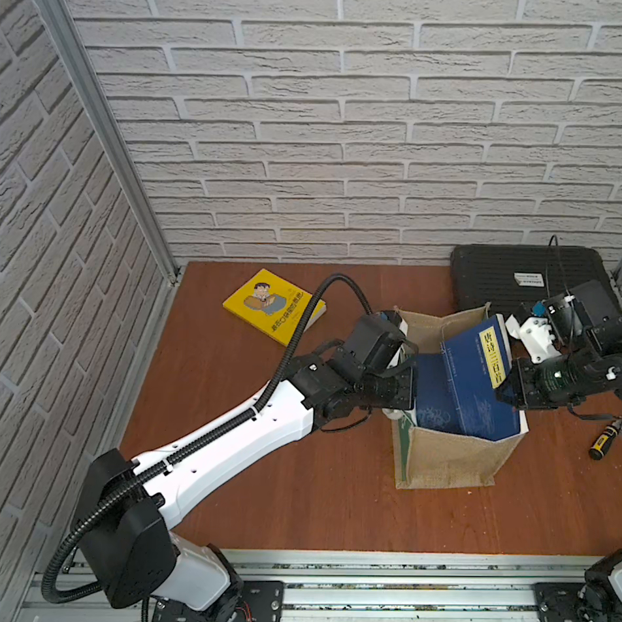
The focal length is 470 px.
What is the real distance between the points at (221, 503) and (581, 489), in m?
0.668
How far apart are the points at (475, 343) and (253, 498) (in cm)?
49.2
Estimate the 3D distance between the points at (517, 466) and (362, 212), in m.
0.663
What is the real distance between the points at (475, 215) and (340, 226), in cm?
33.1
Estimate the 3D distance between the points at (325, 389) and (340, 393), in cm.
2.1
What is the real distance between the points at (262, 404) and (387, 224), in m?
0.756
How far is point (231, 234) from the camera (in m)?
1.188
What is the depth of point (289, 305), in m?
1.139
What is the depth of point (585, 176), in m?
1.058
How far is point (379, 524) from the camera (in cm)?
84.5
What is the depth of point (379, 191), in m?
1.090
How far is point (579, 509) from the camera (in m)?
0.862
